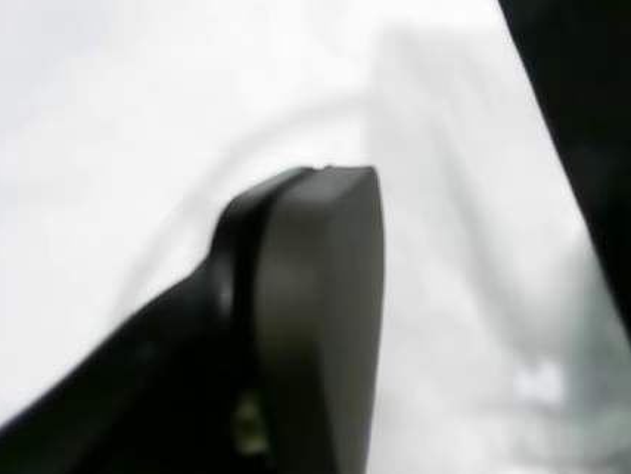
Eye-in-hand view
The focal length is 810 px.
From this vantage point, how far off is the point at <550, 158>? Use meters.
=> The depth is 0.125 m.
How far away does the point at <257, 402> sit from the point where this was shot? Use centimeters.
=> Estimated at 8.7 cm.
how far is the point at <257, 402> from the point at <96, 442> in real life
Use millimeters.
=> About 19 mm, straight-line.
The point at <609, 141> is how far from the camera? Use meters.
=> About 0.122 m from the camera.
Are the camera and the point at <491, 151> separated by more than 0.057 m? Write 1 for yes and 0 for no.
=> 1
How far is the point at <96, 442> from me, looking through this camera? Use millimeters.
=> About 71 mm from the camera.
